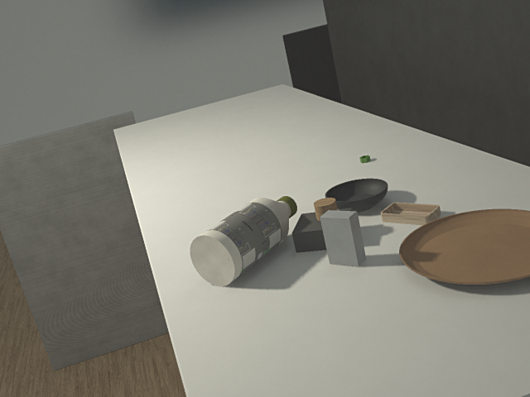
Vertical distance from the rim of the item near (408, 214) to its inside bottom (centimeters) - 1.1 centimetres
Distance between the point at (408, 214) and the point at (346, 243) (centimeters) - 15.0 centimetres
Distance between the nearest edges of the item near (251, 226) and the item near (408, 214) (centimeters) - 11.2 centimetres
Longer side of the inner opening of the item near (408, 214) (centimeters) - 6.6 centimetres
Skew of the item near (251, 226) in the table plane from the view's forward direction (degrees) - 40°
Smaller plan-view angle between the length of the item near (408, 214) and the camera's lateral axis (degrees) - 40°
